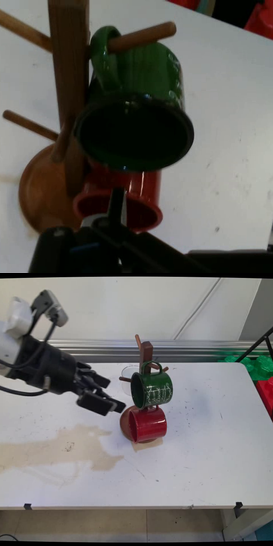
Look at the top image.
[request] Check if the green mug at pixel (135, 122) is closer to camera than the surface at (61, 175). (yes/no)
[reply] yes
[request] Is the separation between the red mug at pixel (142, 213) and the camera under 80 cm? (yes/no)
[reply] yes
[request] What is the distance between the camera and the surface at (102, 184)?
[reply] About 34.2 cm.
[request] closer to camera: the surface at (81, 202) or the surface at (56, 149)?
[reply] I'd say the surface at (56, 149).
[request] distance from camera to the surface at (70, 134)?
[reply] Estimated at 27.2 cm.
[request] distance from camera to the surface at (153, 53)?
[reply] About 26.5 cm from the camera.
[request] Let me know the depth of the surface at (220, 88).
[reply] Estimated at 59.8 cm.
